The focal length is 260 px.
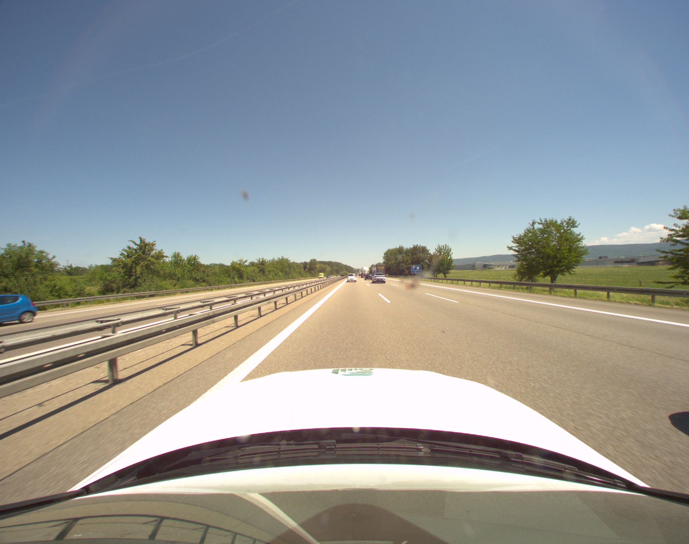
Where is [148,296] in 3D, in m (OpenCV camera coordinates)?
(-24.25, 3.12, 31.14)

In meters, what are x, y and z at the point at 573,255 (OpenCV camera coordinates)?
(19.05, -1.28, 21.92)

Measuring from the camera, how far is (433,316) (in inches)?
353

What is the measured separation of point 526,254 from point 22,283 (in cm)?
4284

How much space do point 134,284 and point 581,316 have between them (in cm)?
3825

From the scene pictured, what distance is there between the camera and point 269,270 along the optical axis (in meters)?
79.5

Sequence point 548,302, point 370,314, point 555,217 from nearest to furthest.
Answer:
point 370,314
point 548,302
point 555,217

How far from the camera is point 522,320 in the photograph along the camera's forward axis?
26.4ft

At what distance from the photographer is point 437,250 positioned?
182 feet

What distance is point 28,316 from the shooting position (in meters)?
12.4

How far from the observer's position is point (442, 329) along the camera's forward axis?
686 centimetres

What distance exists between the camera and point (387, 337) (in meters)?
6.04

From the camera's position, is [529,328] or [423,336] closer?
[423,336]

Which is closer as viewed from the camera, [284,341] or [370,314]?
[284,341]

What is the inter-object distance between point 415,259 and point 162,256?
5701 centimetres

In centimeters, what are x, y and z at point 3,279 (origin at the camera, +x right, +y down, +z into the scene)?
(-2500, 66, 1866)

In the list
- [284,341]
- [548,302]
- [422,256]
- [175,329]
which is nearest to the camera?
[175,329]

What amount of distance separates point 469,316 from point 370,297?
7777 mm

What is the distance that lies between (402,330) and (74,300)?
728 inches

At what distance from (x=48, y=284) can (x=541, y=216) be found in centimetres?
4345

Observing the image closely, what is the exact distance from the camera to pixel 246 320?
899 cm

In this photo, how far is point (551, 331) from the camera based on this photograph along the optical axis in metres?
6.53
